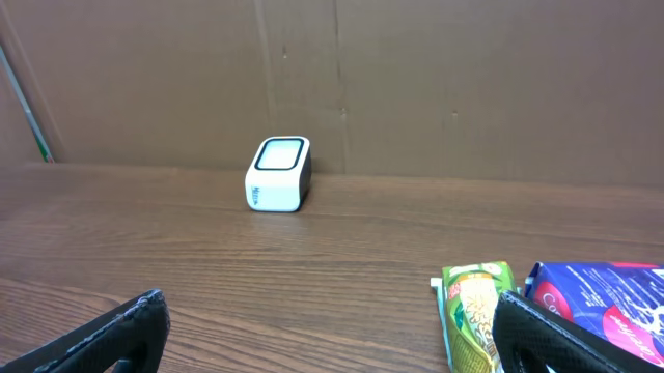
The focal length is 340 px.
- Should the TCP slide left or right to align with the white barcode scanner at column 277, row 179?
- Should be left.
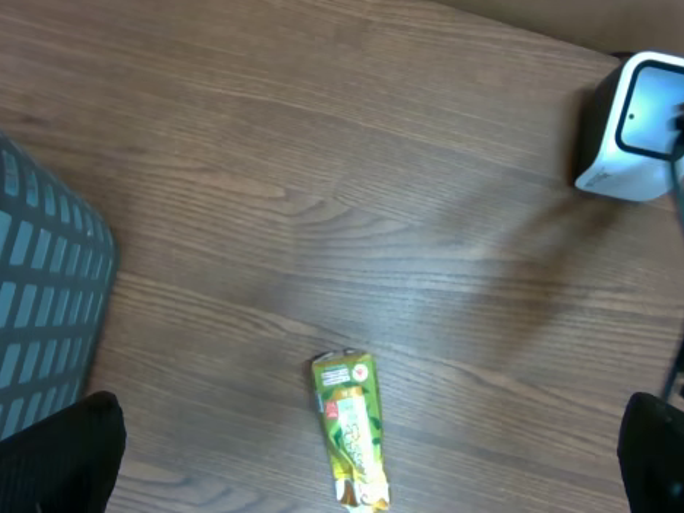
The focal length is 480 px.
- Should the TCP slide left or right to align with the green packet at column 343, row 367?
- Should be left.
